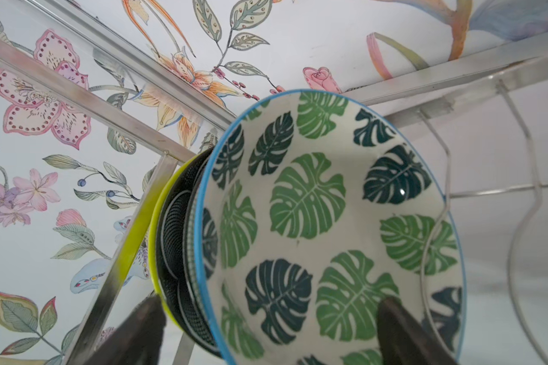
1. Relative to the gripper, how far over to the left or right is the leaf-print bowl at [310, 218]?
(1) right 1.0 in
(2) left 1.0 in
(1) right 1.0 in
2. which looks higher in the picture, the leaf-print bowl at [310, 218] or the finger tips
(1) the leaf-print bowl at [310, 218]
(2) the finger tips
(1) the leaf-print bowl at [310, 218]
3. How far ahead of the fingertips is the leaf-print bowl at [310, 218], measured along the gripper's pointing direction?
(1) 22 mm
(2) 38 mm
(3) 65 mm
(3) 65 mm
